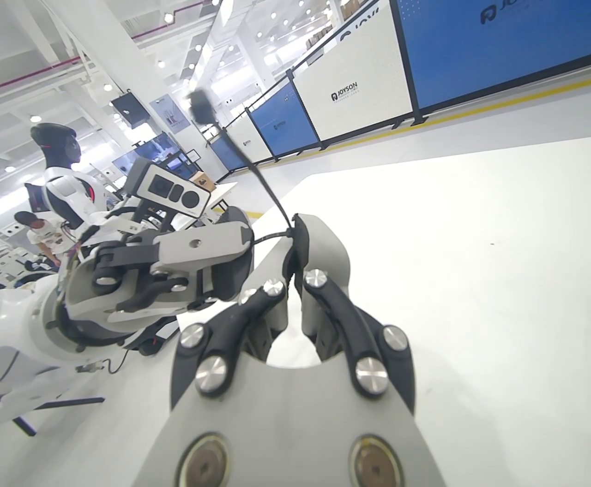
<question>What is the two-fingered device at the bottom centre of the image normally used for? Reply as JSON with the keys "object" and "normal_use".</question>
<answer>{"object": "robot gripper", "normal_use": "grasping, holding and moving objects"}</answer>
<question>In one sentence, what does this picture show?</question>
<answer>A robot gripper is held over a white tabletop in a bright industrial hall, with another robot arm beside it and blue and white partition panels behind.</answer>
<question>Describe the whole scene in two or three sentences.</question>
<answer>The view is tilted and looks along a grey gripper with black linkages towards a mostly bare white surface. On the left are another robotic arm and gripper, with a humanoid robot with a dark head and a person in a light top further back. Blue and white panels printed with the JOYSON name line the far side of the brightly lit hall.</answer>
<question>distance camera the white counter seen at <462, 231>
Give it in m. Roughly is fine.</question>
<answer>Around 0.3 m.</answer>
